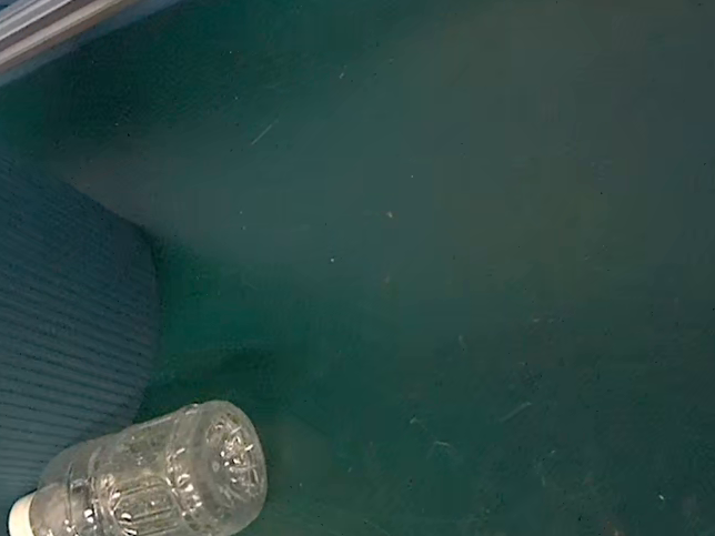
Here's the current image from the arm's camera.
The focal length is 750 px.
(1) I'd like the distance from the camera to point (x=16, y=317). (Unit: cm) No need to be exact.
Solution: 37
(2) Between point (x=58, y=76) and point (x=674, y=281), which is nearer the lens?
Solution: point (x=674, y=281)
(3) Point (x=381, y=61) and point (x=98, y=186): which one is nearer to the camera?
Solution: point (x=381, y=61)
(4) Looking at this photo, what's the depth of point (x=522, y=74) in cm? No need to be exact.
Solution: 39
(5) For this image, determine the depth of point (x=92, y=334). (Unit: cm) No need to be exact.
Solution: 42
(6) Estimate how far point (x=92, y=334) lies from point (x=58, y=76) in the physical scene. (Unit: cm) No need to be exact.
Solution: 32
